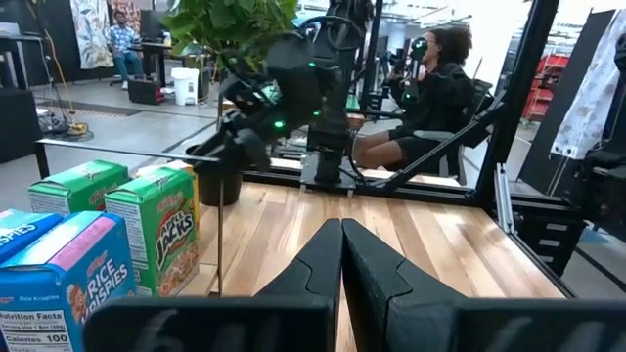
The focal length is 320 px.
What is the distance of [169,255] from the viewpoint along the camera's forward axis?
0.32m

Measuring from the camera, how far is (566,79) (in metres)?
3.01

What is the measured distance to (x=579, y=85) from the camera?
2.80 metres

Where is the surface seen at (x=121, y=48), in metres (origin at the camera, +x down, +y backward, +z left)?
(-1.934, -4.655, 2.870)

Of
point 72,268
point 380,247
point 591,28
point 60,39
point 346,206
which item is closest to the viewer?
point 380,247

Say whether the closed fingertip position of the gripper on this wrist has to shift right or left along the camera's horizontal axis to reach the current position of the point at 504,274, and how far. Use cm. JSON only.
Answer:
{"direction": "right", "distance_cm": 29.0}

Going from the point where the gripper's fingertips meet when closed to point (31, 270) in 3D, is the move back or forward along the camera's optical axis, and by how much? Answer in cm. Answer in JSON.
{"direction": "forward", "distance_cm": 7.3}

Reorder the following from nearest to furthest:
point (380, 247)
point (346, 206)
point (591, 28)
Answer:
point (380, 247)
point (346, 206)
point (591, 28)

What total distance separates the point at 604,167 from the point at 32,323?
91.5cm

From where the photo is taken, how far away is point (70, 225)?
0.22 meters

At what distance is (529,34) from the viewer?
0.59 meters

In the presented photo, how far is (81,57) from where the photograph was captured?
14.242 ft

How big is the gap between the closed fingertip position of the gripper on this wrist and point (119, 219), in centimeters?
20.4

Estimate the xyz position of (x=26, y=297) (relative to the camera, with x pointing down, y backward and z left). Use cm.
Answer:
(7.0, -18.3, 16.9)

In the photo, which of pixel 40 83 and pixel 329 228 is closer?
pixel 329 228

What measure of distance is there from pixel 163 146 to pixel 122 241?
3390 mm

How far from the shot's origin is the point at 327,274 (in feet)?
0.22

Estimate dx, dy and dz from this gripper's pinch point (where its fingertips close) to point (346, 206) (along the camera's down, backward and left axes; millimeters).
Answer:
(41, -562, -57)

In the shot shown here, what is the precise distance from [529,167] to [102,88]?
6.11 metres

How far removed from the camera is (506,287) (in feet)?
1.53

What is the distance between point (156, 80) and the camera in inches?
189.55

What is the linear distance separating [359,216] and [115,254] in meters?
0.46

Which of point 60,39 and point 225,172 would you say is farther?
point 60,39

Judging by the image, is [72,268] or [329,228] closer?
[329,228]

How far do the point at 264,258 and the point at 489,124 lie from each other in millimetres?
535

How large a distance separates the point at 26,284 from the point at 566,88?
12.807 feet

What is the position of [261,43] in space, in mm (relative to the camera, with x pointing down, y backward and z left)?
(-219, -513, 87)
